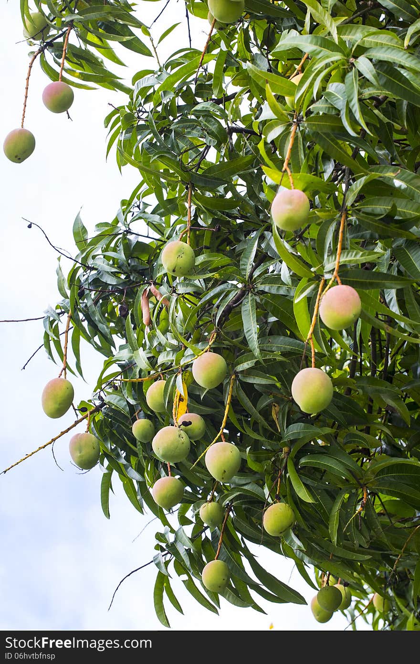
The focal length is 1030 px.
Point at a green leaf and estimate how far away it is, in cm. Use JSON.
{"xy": [251, 323], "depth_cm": 227.1}
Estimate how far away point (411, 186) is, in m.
2.07
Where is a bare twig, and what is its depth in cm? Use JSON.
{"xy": [27, 83], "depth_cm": 235.2}
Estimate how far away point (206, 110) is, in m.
2.50
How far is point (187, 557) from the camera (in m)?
2.73
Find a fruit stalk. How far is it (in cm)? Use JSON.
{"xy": [224, 419], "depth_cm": 219.5}
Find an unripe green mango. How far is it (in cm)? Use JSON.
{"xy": [340, 307], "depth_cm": 183.9}
